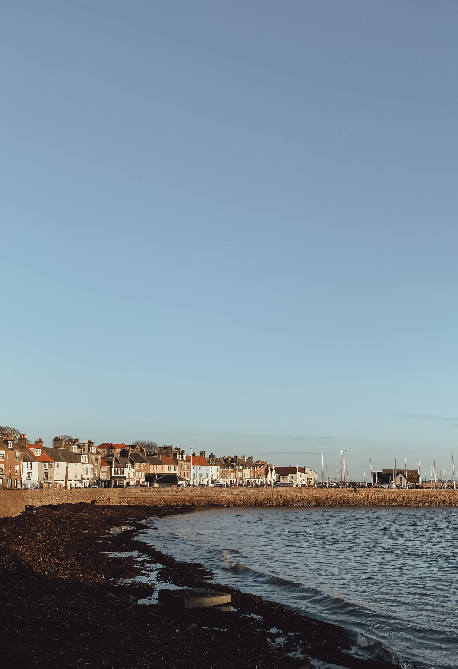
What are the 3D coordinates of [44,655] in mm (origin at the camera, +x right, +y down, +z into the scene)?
(-3983, 6946, 11203)

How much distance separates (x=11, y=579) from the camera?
18.3 meters

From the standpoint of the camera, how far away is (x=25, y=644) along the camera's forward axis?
1173cm

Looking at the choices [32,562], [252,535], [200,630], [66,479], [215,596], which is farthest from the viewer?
[66,479]

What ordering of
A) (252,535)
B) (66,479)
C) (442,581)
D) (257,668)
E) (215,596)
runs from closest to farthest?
(257,668), (215,596), (442,581), (252,535), (66,479)

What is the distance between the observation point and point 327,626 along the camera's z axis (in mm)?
17672

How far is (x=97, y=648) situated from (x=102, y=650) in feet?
0.62

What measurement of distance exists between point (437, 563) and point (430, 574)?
507 cm

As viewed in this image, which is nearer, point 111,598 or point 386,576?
point 111,598

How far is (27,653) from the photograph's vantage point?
36.8 feet

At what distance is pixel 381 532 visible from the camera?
54375 millimetres

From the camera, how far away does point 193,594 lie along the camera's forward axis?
739 inches

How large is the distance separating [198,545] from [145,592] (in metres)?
18.8

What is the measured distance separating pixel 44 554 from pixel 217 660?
1567cm

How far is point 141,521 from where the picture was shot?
189ft

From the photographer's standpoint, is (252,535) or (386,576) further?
(252,535)

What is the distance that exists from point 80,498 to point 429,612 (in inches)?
2278

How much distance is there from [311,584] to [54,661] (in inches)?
670

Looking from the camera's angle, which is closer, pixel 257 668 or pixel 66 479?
pixel 257 668

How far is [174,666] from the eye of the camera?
39.0 feet

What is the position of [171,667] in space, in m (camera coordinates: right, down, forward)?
(-1.30, 7.57, 11.78)

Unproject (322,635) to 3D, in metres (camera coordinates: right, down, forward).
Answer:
(3.01, 9.65, 16.62)

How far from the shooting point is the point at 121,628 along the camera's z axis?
14.1 meters
